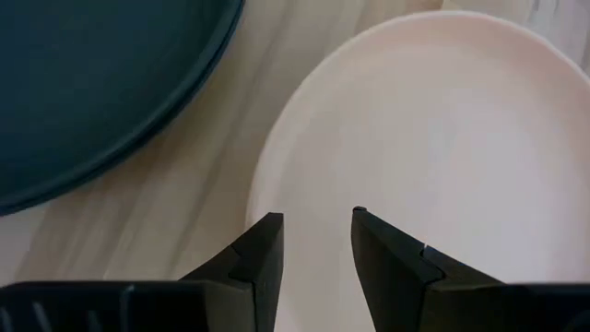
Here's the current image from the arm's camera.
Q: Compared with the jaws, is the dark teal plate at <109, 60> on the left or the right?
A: The dark teal plate? left.
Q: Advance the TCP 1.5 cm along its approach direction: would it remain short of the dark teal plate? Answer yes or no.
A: yes
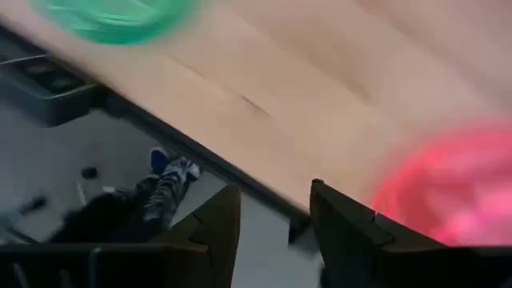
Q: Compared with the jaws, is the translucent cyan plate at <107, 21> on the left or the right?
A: The translucent cyan plate? left.
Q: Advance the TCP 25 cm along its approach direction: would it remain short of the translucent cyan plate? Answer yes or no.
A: no
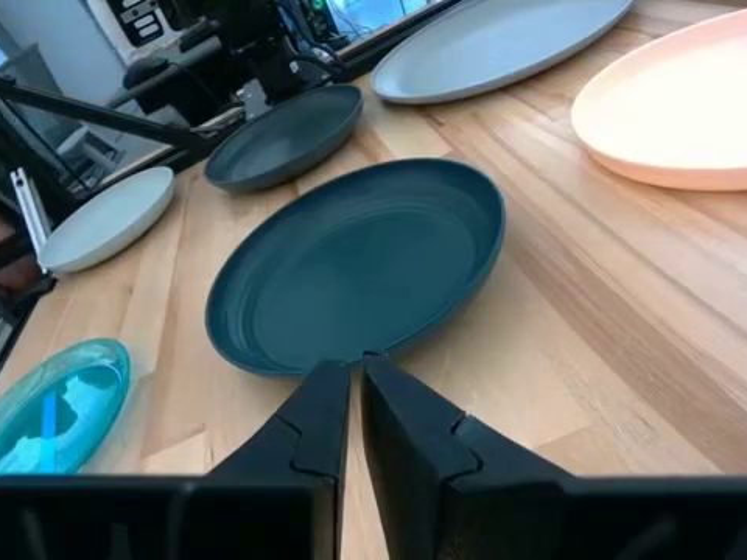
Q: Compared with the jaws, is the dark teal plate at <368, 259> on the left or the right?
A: The dark teal plate at <368, 259>? right.
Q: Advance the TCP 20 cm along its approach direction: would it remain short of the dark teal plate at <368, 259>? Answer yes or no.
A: yes
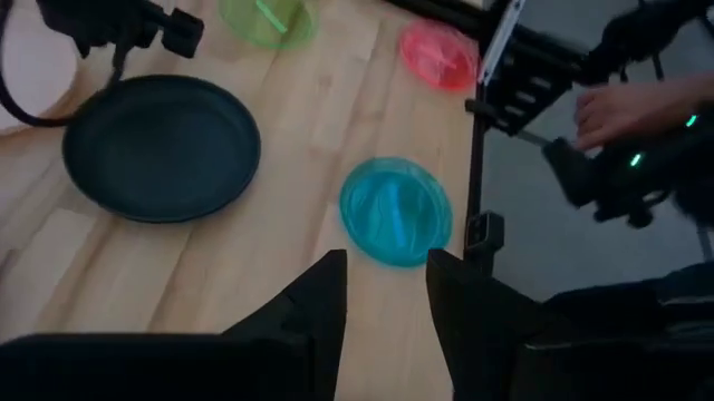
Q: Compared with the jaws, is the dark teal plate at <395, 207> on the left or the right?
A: The dark teal plate? right.
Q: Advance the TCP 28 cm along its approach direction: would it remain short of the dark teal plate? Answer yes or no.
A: yes
